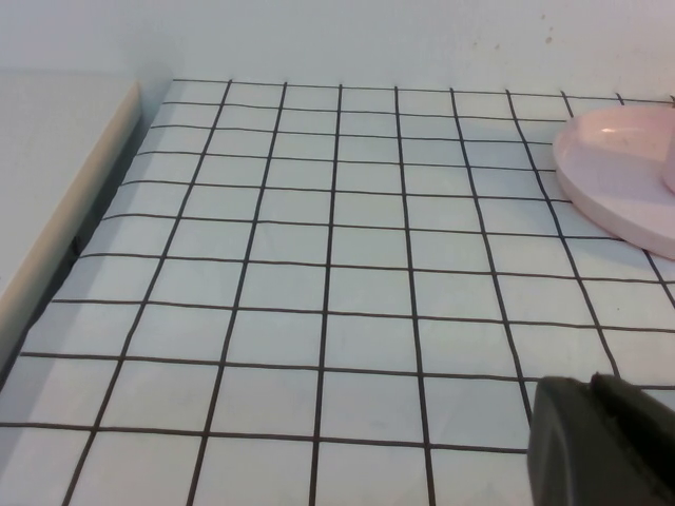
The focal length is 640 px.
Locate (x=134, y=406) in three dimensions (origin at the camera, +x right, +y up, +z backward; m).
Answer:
(-0.108, -0.077, -0.339)

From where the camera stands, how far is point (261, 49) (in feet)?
2.00

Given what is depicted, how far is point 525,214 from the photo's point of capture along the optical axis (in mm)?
492

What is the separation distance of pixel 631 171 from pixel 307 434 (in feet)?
1.19

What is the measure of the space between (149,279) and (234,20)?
0.29 meters

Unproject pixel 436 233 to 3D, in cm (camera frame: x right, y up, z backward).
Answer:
(7.0, 1.9, -46.8)

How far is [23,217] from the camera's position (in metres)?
0.43

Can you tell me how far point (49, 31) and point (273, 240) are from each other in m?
0.33

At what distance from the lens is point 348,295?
41.2cm

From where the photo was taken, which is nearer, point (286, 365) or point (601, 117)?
point (286, 365)

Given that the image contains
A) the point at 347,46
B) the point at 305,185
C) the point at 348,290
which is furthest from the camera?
the point at 347,46

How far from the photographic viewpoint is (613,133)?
0.57m

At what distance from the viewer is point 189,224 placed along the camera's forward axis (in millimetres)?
457

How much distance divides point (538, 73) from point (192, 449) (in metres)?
0.50

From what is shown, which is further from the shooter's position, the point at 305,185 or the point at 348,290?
the point at 305,185

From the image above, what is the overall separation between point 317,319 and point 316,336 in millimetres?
14

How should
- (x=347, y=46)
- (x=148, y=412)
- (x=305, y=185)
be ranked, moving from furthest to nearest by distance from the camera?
1. (x=347, y=46)
2. (x=305, y=185)
3. (x=148, y=412)

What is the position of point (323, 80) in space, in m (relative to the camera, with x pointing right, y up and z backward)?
(-0.016, 0.176, -0.632)

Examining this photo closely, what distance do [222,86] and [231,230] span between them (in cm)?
22.4

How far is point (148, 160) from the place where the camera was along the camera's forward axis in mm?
514

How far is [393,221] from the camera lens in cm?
47.6

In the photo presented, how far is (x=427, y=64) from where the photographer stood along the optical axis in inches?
24.56
